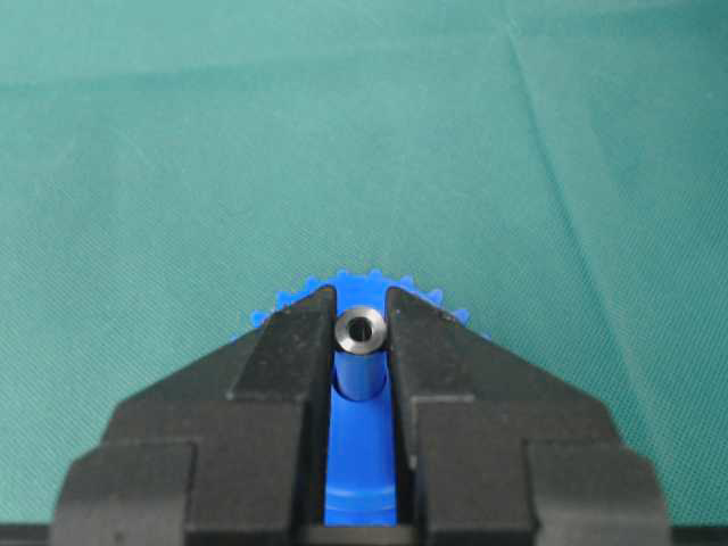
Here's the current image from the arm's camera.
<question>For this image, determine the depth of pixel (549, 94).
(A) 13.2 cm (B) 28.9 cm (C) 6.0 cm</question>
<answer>(B) 28.9 cm</answer>
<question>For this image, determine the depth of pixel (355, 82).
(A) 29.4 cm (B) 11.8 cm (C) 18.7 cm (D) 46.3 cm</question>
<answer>(A) 29.4 cm</answer>
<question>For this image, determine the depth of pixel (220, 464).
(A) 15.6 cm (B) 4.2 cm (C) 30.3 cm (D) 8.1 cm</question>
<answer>(D) 8.1 cm</answer>
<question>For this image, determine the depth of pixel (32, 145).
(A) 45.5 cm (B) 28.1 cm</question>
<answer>(B) 28.1 cm</answer>
